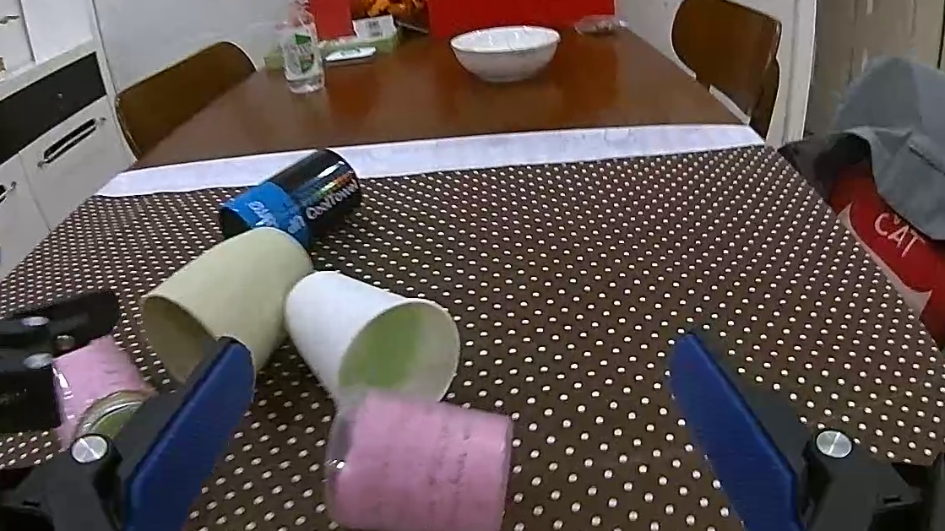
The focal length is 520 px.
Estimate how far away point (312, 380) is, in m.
0.293
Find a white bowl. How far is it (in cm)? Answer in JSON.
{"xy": [506, 52], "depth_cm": 73.1}
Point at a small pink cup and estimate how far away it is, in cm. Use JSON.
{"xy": [421, 468], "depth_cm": 18.1}
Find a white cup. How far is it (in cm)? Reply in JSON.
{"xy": [375, 333], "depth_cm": 24.9}
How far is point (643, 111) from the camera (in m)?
0.613
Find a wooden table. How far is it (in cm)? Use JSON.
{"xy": [442, 101], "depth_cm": 71.7}
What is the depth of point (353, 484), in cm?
18.0
